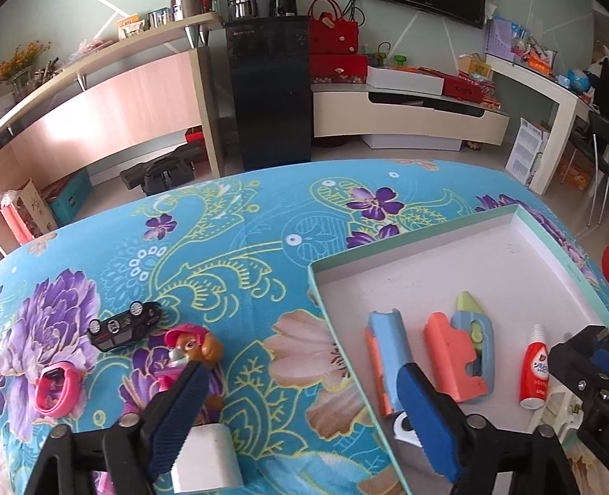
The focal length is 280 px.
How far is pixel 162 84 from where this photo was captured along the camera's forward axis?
97.7 centimetres

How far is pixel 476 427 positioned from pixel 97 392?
0.838 ft

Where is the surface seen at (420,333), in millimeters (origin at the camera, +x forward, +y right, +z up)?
(193, 91, -64)

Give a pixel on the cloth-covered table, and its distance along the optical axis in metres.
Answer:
(251, 242), 0.266 metres

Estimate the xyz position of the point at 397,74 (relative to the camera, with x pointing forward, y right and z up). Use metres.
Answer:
(1.111, 0.452, 0.872)

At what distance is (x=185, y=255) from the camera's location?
0.256m

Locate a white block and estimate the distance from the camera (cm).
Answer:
[206, 463], 11.3 cm

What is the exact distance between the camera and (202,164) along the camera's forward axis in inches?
49.86

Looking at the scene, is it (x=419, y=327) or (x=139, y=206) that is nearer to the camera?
(x=419, y=327)

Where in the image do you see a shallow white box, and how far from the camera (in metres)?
(408, 247), 0.242 metres

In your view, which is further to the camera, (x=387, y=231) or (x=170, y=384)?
(x=387, y=231)

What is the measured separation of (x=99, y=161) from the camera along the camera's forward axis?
1258 millimetres

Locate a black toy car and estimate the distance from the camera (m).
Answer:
(126, 327), 0.176 m

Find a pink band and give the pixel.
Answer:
[57, 387]

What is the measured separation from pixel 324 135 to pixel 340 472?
130.5cm

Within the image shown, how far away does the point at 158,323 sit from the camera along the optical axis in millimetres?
208

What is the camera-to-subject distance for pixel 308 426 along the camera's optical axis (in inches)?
5.90

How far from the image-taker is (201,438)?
0.407 feet

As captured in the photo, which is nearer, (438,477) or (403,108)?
(438,477)

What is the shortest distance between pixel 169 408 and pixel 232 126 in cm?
150.5

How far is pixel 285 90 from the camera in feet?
3.344

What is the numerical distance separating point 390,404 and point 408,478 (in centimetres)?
5.8
